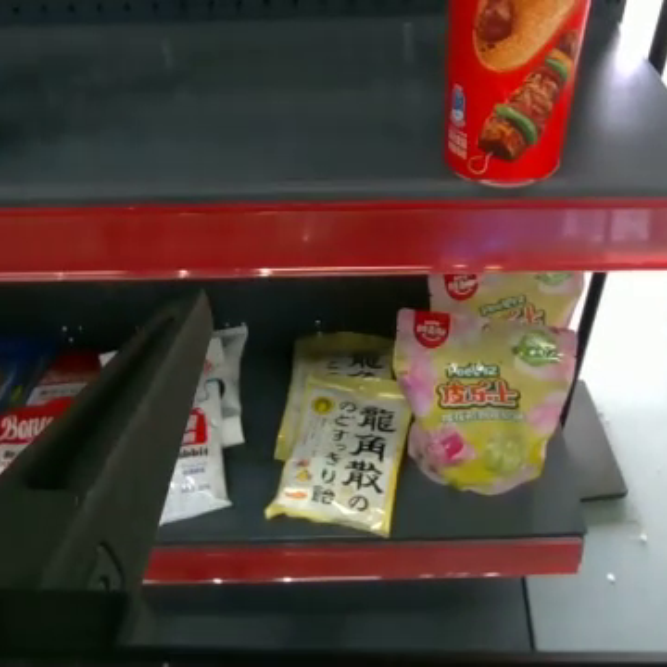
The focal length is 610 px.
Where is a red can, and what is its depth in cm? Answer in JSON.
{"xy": [514, 37], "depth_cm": 27.2}
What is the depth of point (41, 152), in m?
0.36
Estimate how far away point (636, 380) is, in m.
1.45
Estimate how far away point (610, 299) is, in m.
1.64
